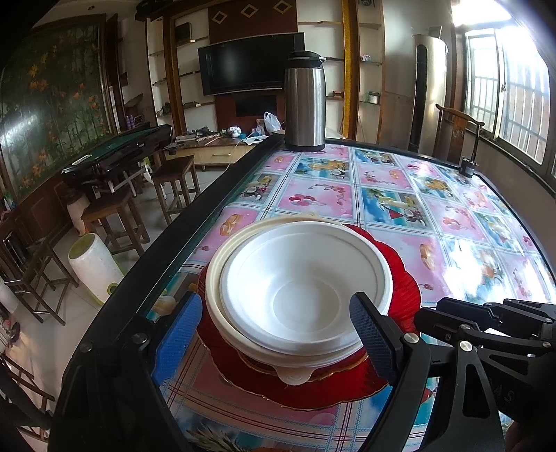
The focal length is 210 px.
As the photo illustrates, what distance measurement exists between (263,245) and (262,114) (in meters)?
2.508

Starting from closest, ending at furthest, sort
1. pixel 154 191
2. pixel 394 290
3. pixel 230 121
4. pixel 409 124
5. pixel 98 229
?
pixel 394 290
pixel 98 229
pixel 409 124
pixel 154 191
pixel 230 121

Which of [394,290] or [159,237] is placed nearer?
[394,290]

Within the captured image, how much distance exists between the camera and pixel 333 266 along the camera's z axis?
198 mm

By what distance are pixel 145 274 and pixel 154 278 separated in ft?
0.065

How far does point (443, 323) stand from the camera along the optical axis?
0.098 metres

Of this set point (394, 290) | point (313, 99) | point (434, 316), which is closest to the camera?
point (434, 316)

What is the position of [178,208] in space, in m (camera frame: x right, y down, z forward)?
(-0.778, -0.216, 1.569)

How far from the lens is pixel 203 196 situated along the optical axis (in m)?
0.403

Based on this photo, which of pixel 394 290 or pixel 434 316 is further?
pixel 394 290

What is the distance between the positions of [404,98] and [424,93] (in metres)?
0.428

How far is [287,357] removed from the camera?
0.361 feet

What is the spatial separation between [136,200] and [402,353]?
258.6cm

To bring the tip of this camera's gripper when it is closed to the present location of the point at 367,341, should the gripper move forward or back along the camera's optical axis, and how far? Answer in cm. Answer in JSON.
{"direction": "back", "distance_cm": 4.6}

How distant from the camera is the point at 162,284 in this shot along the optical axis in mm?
234

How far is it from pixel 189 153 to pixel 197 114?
637 millimetres

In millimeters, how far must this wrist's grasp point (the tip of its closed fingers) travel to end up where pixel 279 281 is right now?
72

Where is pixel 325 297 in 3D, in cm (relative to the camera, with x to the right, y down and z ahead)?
(4.5, 5.6, 18.8)

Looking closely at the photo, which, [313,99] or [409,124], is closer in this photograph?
[313,99]

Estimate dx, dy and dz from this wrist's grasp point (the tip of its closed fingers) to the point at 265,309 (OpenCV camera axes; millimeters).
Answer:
(-9, 30, 50)

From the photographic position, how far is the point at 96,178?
41.51 inches

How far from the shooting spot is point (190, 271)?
251 millimetres

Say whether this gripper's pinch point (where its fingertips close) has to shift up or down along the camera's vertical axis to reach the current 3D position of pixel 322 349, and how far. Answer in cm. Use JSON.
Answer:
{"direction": "down", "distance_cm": 3.1}

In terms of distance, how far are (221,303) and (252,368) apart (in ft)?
0.169

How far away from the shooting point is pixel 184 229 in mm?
318

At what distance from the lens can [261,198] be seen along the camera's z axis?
0.377 m

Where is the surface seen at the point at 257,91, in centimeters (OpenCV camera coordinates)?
(-21.8, -165.7, 207.1)
